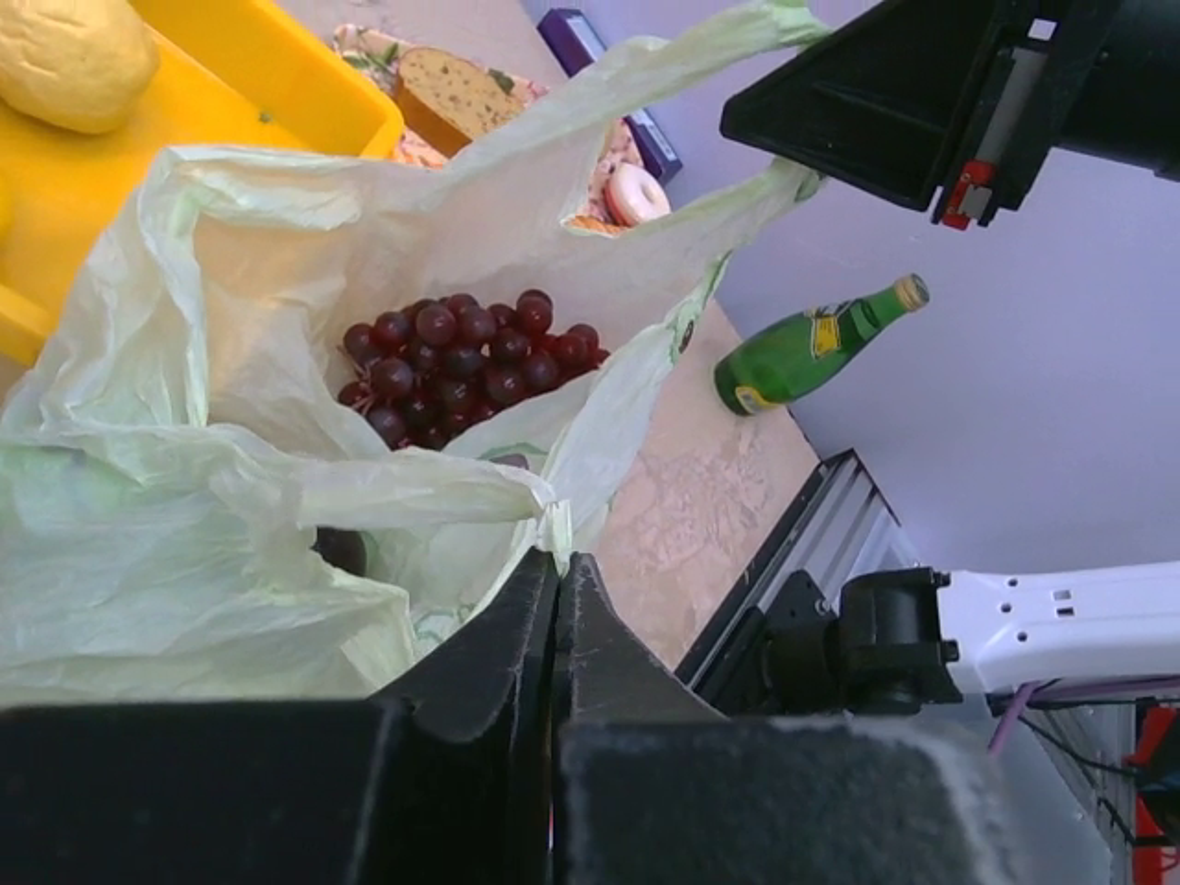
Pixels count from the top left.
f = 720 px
Across the image, toward the dark fruit seen at <436, 323>, which way does the green bottle need to go? Left or right? left
Getting the green bottle to the bag seen at <177, 441> means moving it which way on screen, right or left? left
Along the camera's depth axis, is the bag seen at <177, 441> closer or farther than the green bottle? closer
To reach where the dark fruit seen at <436, 323> sits, must the green bottle move closer to the camera or farther from the camera? closer
From the camera's view, compared with the green bottle, is the yellow tray seen at <244, 78> right or left? left
Is the green bottle wider than 0.12 m in width? no
In the displayed image, does the bag seen at <177, 441> lie down or up relative to the yellow tray seen at <244, 78>? down
